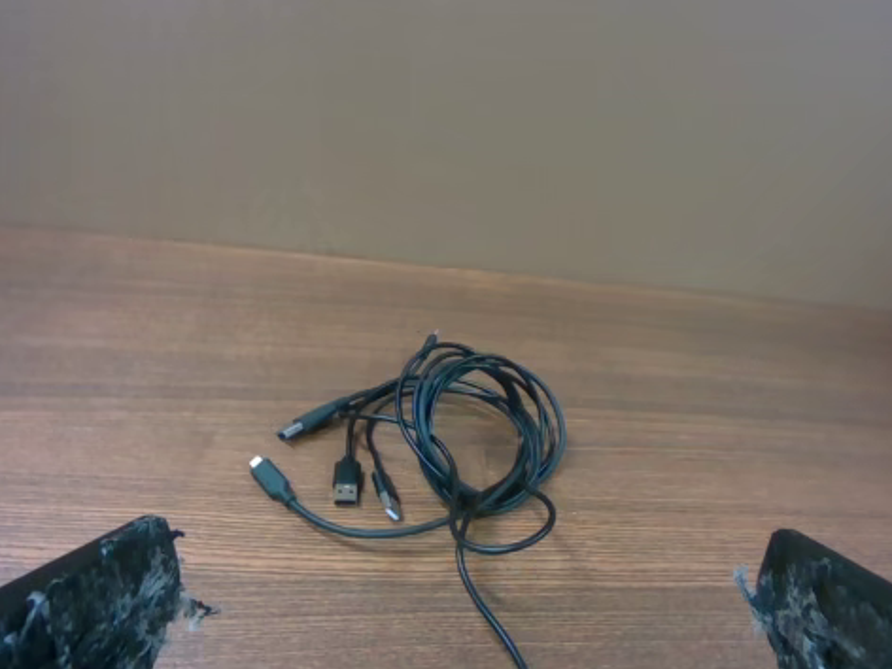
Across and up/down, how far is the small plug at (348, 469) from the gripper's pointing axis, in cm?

left: 7.2; down: 14.5

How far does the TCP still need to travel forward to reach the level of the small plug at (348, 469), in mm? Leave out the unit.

205

